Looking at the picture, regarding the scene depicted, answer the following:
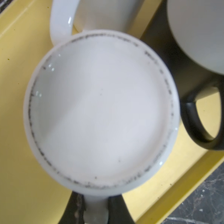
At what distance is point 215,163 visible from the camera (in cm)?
13.3

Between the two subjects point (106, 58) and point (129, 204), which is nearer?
point (106, 58)

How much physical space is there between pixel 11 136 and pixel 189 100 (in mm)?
192

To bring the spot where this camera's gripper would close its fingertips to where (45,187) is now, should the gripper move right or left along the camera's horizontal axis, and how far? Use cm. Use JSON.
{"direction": "left", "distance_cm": 6.2}

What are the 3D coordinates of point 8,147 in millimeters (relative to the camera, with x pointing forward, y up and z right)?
(133, -39, -122)

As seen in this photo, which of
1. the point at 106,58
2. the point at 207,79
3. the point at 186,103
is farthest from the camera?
the point at 186,103

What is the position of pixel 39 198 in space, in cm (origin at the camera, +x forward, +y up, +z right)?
(13.2, -9.2, -8.2)

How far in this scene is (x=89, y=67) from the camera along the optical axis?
6.2cm

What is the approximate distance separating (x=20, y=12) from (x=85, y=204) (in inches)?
8.04

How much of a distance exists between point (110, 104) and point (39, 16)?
16.1 cm

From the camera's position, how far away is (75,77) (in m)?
0.06

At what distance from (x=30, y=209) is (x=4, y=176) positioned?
1.81 inches

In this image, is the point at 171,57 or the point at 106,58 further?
the point at 171,57

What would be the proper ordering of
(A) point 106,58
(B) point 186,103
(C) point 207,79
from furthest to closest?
(B) point 186,103
(C) point 207,79
(A) point 106,58

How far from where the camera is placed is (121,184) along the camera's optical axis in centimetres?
5.8

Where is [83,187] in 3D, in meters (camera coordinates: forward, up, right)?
(0.055, -0.032, -0.013)

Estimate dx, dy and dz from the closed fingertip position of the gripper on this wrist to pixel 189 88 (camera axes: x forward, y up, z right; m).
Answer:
(0.008, 0.067, 0.070)

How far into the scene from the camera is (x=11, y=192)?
130 mm

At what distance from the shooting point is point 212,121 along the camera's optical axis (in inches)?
5.77

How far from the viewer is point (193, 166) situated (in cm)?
14.1

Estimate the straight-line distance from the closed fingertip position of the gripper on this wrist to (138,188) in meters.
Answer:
0.07

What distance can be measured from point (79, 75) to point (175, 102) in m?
0.05

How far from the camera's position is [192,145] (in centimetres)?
14.4

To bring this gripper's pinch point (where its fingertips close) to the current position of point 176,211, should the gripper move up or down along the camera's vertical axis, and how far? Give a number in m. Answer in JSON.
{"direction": "down", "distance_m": 0.047}

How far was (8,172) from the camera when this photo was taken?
0.431ft

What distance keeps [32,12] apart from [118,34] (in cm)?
15.5

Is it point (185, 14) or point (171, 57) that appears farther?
point (171, 57)
